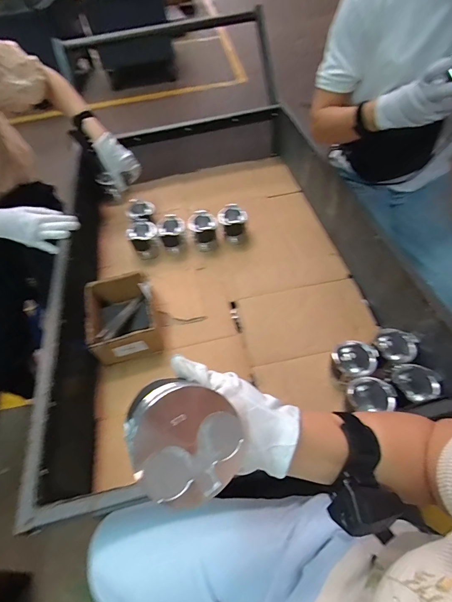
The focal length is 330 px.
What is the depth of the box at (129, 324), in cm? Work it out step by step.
Endpoints: (110, 278), (131, 359)
Physical span ≈ 20.9 cm
Apparent span = √((131 - 110)² + (359 - 278)²) = 84 px
Distance = focal length × physical span / apparent span = 330 × 20.9 / 84 = 82.1 cm
